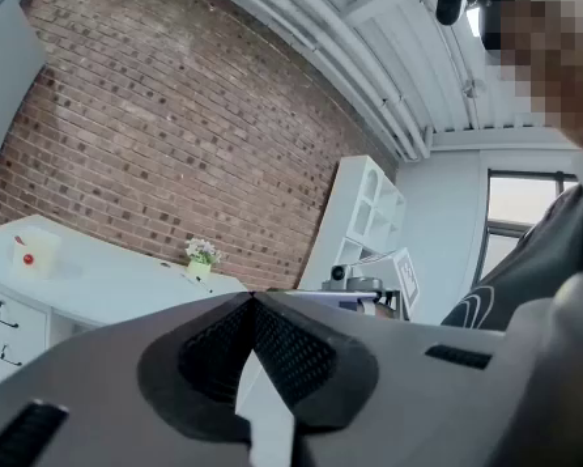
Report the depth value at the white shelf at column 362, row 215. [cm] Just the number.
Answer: 155.8
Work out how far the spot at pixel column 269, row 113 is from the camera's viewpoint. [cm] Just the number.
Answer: 117.9
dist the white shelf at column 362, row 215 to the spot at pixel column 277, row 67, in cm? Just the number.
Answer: 131.4
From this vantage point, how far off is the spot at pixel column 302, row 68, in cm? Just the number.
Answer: 128.1
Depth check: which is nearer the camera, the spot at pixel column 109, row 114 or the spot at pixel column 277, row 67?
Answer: spot at pixel column 109, row 114
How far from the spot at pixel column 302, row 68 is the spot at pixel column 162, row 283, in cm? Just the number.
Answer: 178.8
